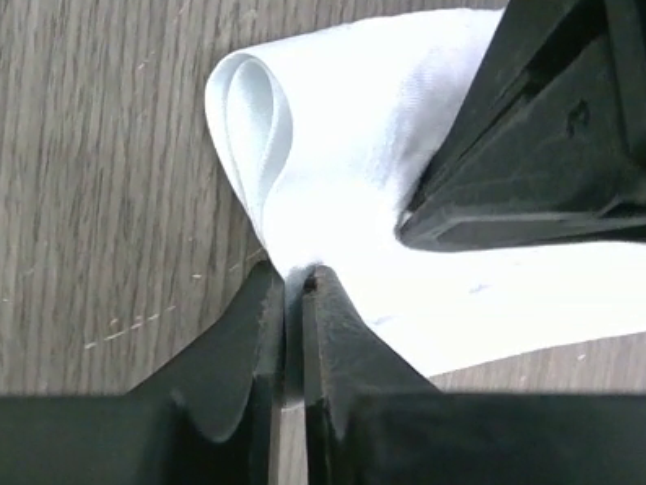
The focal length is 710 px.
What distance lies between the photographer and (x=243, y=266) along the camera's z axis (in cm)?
15.6

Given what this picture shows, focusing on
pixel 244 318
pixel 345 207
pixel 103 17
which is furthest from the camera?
pixel 345 207

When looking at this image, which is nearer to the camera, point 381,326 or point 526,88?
point 526,88

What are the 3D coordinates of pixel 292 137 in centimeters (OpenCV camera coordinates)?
(-0.6, -2.2, 14.3)

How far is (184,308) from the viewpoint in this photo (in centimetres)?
15.1

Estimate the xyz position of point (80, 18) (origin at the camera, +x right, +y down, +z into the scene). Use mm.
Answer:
(-46, -42, 128)

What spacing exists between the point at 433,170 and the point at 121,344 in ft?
0.24

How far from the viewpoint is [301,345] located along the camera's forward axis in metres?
0.12

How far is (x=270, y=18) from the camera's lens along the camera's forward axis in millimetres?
149

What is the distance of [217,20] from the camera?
0.14 metres

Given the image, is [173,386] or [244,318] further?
[244,318]

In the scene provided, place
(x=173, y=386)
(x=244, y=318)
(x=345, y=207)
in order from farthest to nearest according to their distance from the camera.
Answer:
1. (x=345, y=207)
2. (x=244, y=318)
3. (x=173, y=386)

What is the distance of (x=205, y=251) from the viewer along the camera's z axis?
0.15m

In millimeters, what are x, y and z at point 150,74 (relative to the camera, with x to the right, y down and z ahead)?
(-34, -34, 137)

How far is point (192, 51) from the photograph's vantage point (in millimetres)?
141

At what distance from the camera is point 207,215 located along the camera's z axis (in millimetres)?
150

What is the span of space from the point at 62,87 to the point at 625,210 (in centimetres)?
9.9

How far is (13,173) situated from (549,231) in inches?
3.77

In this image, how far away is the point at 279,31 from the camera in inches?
5.92

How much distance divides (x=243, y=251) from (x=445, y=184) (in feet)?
0.15

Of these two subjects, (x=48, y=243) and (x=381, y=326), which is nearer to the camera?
(x=48, y=243)

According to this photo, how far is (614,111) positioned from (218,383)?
0.06 m

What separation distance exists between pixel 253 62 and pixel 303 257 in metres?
0.04
